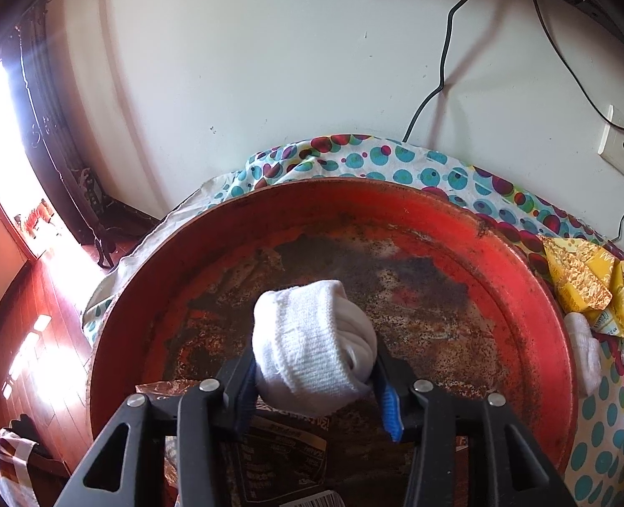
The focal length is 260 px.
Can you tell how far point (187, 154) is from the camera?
650 millimeters.
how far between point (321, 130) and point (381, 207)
Straight line: 254 millimeters.
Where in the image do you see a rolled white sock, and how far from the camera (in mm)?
(308, 347), 83 millimeters
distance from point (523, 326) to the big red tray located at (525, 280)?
About 36 millimeters apart.
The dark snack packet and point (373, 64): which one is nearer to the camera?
The dark snack packet, it seems.
